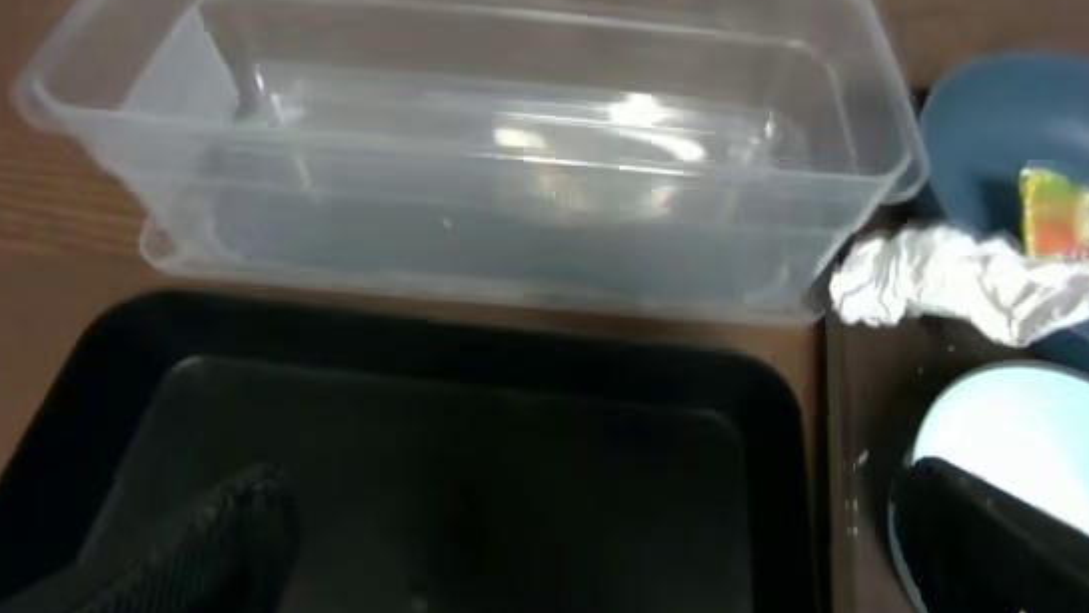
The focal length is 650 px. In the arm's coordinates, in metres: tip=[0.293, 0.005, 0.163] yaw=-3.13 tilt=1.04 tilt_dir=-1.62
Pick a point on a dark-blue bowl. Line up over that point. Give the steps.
Dark-blue bowl: pixel (1074, 114)
Where the gripper would land: (541, 609)
Gap right in the picture: about 0.294 m
Gap up in the picture: about 0.255 m
Picture right, in the arm's axes = (cos(yaw), sin(yaw)) = (cos(-3.13), sin(-3.13)) = (-1.000, -0.012)
Picture up, in the arm's axes = (-sin(yaw), cos(yaw)) = (0.012, -1.000)
Move = gap right * picture right + gap up * picture up = 0.294 * (-1.000, -0.012) + 0.255 * (0.012, -1.000) = (-0.291, -0.259) m
Target = tip + move = (0.293, 0.005) + (-0.291, -0.259) = (0.002, -0.254) m
Length of the move = sqrt((-0.291)^2 + (-0.259)^2) = 0.390 m
Already lined up (within 0.02 m)? 0.390 >= 0.02, so no
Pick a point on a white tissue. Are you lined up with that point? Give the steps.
White tissue: pixel (932, 272)
Where the gripper would land: (541, 609)
Gap right in the picture: about 0.160 m
Gap up in the picture: about 0.127 m
Picture right, in the arm's axes = (cos(yaw), sin(yaw)) = (cos(-3.13), sin(-3.13)) = (-1.000, -0.012)
Picture up, in the arm's axes = (-sin(yaw), cos(yaw)) = (0.012, -1.000)
Move = gap right * picture right + gap up * picture up = 0.160 * (-1.000, -0.012) + 0.127 * (0.012, -1.000) = (-0.158, -0.129) m
Target = tip + move = (0.293, 0.005) + (-0.158, -0.129) = (0.135, -0.124) m
Length of the move = sqrt((-0.158)^2 + (-0.129)^2) = 0.204 m
Lined up (within 0.02 m)? 0.204 >= 0.02, so no
